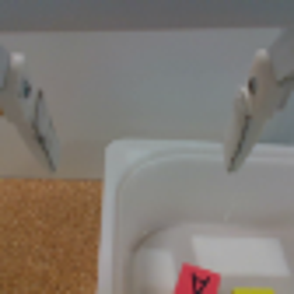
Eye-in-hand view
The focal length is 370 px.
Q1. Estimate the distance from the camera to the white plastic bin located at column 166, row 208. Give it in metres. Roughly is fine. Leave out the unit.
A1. 0.40

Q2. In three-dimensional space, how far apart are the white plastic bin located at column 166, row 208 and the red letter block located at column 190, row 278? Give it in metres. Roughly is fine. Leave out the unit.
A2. 0.10

